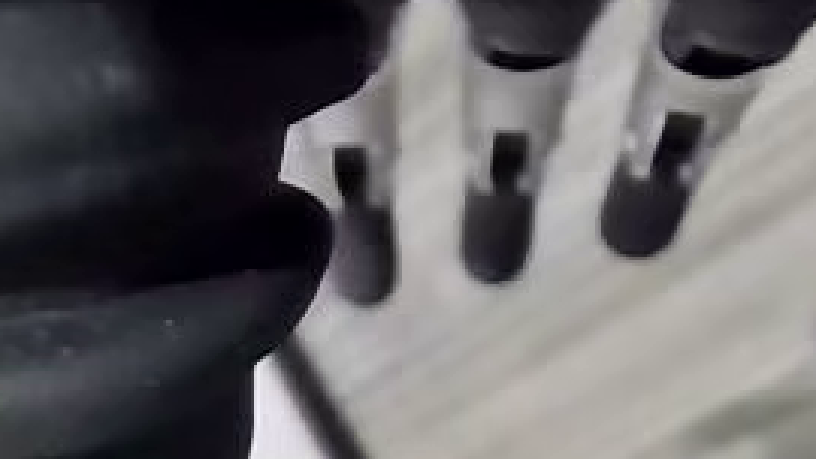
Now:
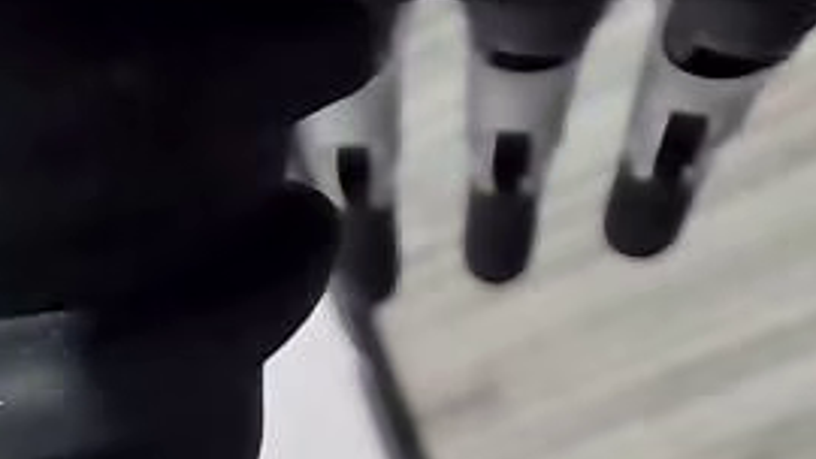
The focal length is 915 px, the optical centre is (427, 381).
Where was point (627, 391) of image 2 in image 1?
out of view
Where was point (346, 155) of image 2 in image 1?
on the gripper
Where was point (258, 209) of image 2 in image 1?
on the gripper
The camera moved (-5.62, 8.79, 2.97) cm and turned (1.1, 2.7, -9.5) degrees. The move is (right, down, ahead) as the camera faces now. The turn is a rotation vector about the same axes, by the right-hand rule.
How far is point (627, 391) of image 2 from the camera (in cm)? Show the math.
Match in image 1: out of view, so can't triangulate
Depth ≈ 62.2 cm
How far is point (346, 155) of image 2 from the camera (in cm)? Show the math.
Match in image 1: it moves with the camera, so can't triangulate
Depth ≈ 15.2 cm
